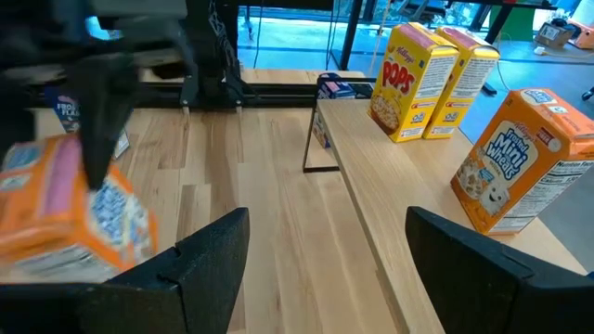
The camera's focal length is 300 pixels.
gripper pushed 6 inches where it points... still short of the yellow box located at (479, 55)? Yes.
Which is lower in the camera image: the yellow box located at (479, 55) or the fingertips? The fingertips.
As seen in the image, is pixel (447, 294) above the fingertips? No.
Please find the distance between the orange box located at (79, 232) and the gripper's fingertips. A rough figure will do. About 6 inches.
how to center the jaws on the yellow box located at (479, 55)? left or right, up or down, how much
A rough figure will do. 7 inches right and 2 inches up.
